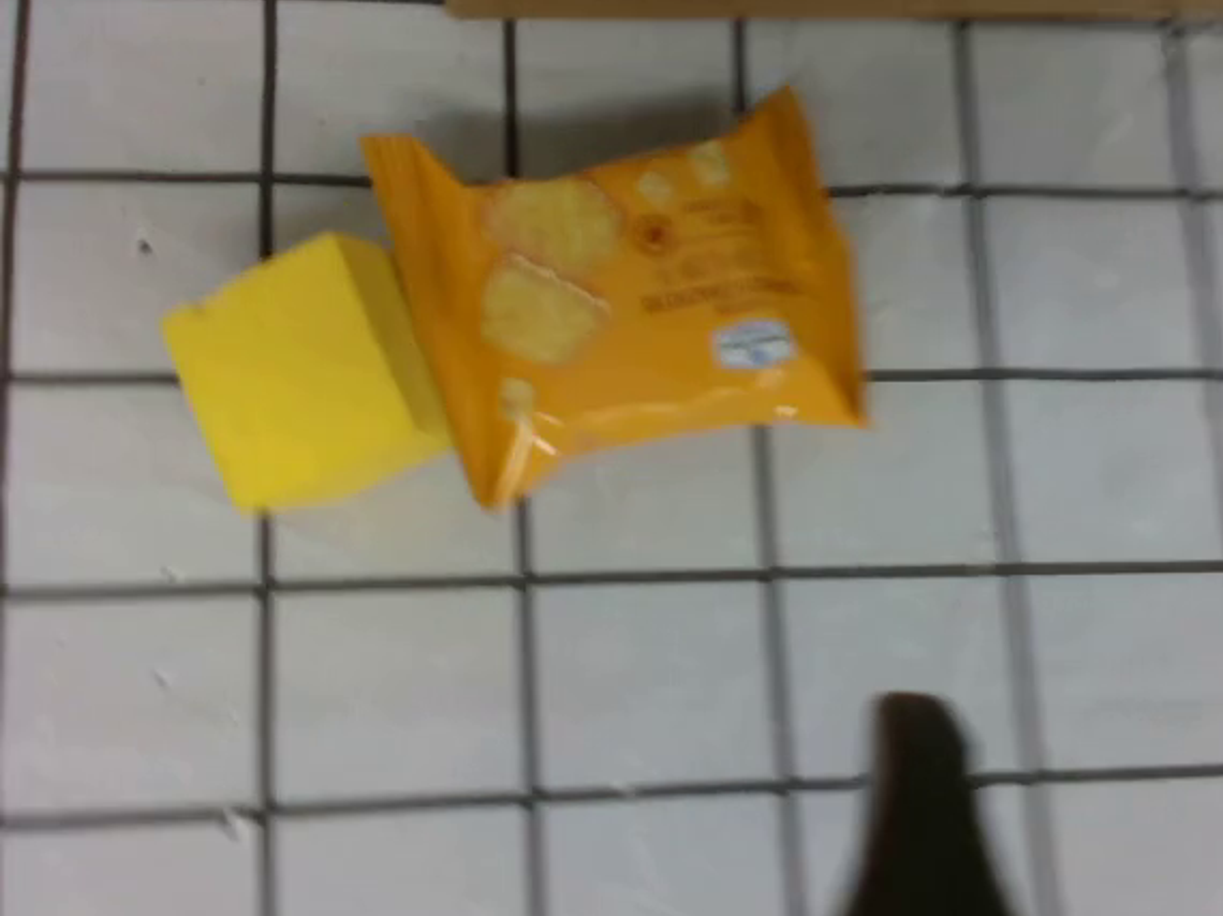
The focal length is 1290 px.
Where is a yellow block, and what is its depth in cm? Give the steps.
Location: (303, 372)
Endpoints: (199, 423), (410, 332)
Size in pixels = √((410 − 199)² + (423 − 332)²) = 230 px
Real size ≈ 3.9 cm
Distance = focal length × real size ÷ size in pixels = 1290 × 3.9 ÷ 230 = 21.9 cm
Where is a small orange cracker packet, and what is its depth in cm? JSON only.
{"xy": [623, 286], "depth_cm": 24.0}
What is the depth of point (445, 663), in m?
0.25
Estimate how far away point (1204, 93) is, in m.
0.29
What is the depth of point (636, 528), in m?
0.26
